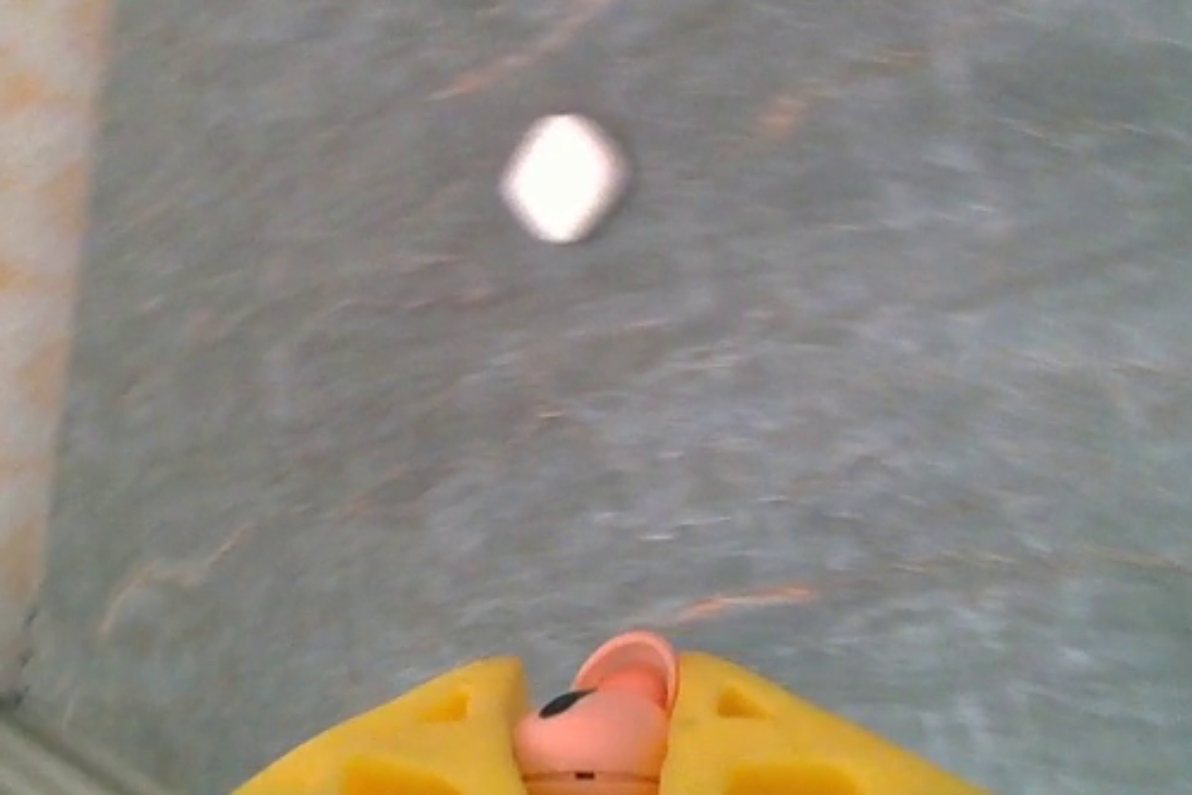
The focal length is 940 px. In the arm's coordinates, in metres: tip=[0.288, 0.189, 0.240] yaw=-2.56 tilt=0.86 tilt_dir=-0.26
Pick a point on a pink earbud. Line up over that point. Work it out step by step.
Pink earbud: pixel (597, 731)
Where the gripper would land: (1080, 576)
Error right in the picture ≈ 0.010 m, after correcting for the viewing angle (in raw pixels, the point is left of the landing spot)
Error up in the picture ≈ 0.002 m
Picture right, in the arm's axes = (cos(yaw), sin(yaw)) = (cos(-2.56), sin(-2.56)) = (-0.836, -0.549)
Picture up, in the arm's axes = (-sin(yaw), cos(yaw)) = (0.549, -0.836)
Move = error right × picture right + error up × picture up = 0.010 × (-0.836, -0.549) + 0.002 × (0.549, -0.836) = (-0.007, -0.007) m
New position = tip + move = (0.288, 0.189) + (-0.007, -0.007) = (0.281, 0.182) m
Length of the move = √((-0.007)² + (-0.007)²) = 0.010 m
Lined up before moving (within 0.02 m)? 0.010 < 0.02, so yes
